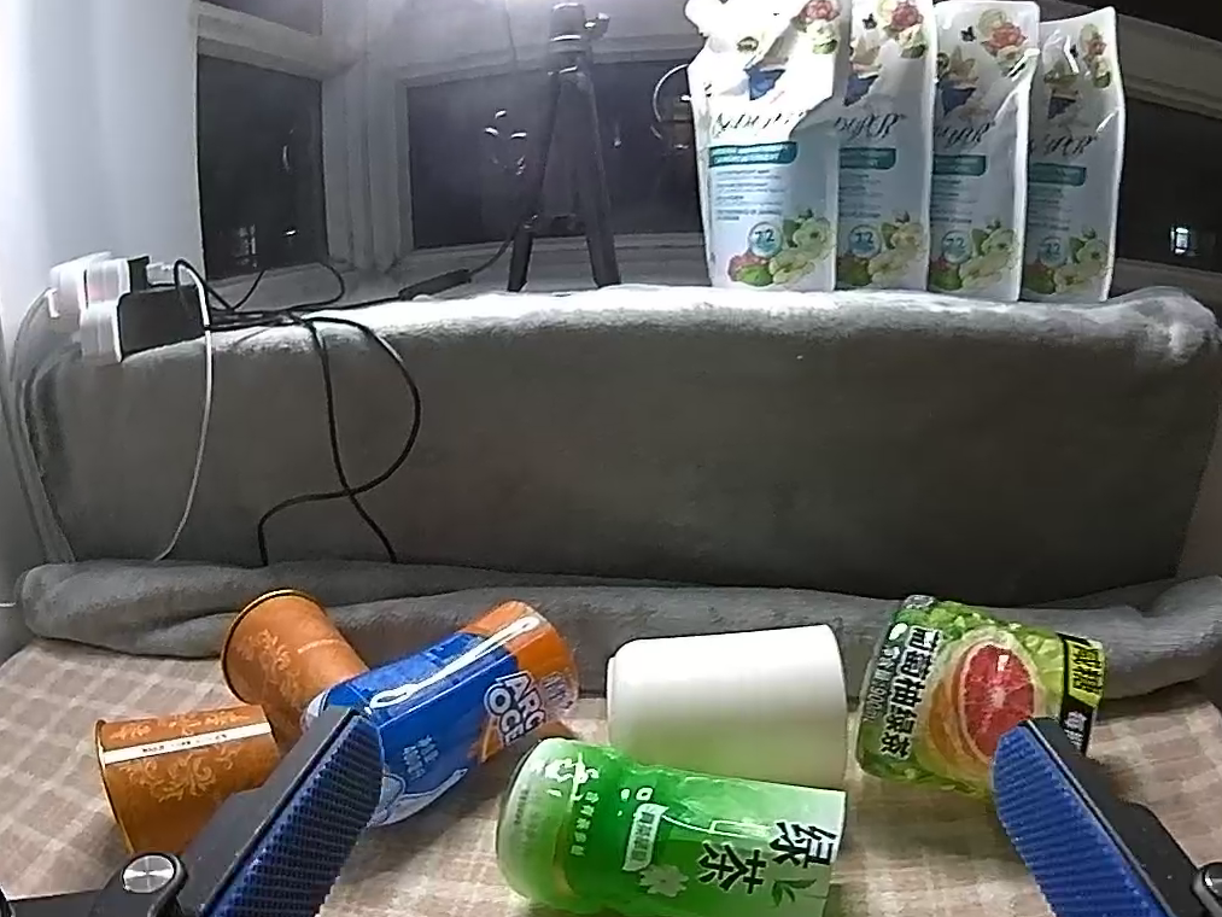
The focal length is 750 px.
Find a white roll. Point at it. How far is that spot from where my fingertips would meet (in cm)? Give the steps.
Where the fingertips would meet: at (689, 712), depth ≈ 12.9 cm
White roll: at (754, 706), depth ≈ 28.5 cm
Forward = object depth - fingertip depth = 28.5 - 12.9 = 15.6 cm
Right of the fingertips ≈ 2.7 cm
Down from the fingertips ≈ 4.2 cm
Total distance = √(forward² + right² + down²) = √(15.6² + 2.7² + 4.2²) = 16.4 cm
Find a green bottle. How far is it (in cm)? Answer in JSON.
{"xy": [594, 831], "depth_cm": 22.9}
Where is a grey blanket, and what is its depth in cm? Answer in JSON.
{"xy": [1163, 636], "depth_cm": 33.4}
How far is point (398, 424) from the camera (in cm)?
39.2
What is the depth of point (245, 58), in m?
0.725
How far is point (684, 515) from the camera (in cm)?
40.0
